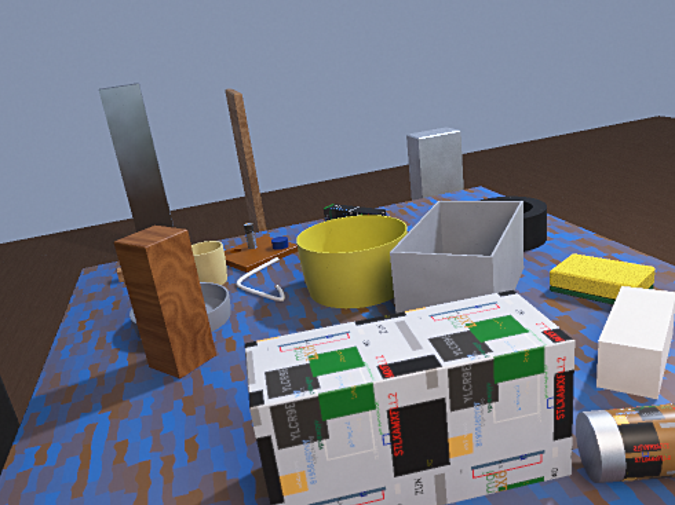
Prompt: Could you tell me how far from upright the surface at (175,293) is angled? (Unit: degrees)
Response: ~0°.

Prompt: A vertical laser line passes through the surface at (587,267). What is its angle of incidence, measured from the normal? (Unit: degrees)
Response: ~0°.

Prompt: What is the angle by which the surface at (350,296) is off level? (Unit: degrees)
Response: ~82°.

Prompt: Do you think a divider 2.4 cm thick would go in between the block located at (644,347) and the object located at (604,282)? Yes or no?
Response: Yes.

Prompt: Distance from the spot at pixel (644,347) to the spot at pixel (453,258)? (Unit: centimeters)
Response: ~18.7 cm.

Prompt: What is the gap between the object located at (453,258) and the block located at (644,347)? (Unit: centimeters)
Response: ~10.5 cm.

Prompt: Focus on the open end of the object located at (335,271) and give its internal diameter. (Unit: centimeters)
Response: ~13.8 cm.

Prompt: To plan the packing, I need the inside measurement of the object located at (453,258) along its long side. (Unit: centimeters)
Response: ~17.8 cm.

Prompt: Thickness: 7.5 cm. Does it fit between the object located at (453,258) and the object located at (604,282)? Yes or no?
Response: No.

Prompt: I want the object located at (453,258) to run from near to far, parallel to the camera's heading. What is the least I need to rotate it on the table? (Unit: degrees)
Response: ~28°.

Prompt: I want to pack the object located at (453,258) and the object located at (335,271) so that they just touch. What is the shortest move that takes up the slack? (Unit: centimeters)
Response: ~1.8 cm.

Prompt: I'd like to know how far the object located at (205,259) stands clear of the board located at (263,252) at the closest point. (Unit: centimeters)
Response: ~2.6 cm.

